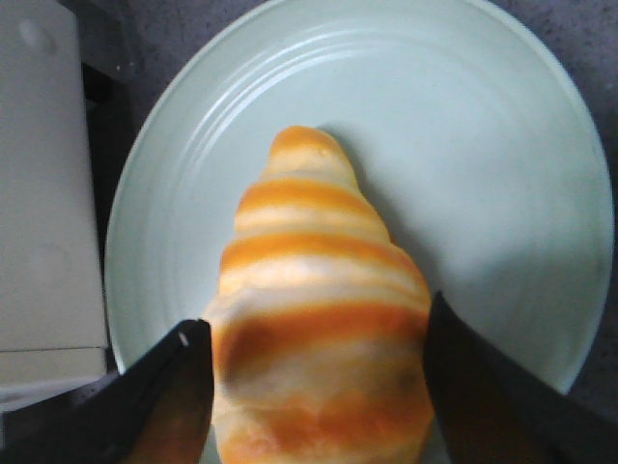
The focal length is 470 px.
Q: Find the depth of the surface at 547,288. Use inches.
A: Approximately 5.6 inches.
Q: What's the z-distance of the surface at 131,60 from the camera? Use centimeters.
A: Approximately 28.5 centimeters.
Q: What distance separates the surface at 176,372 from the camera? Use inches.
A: Approximately 3.6 inches.
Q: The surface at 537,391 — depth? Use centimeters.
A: Approximately 7.8 centimeters.
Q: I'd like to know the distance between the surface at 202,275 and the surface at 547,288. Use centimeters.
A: Approximately 14.1 centimeters.
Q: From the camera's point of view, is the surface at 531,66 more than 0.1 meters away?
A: Yes.
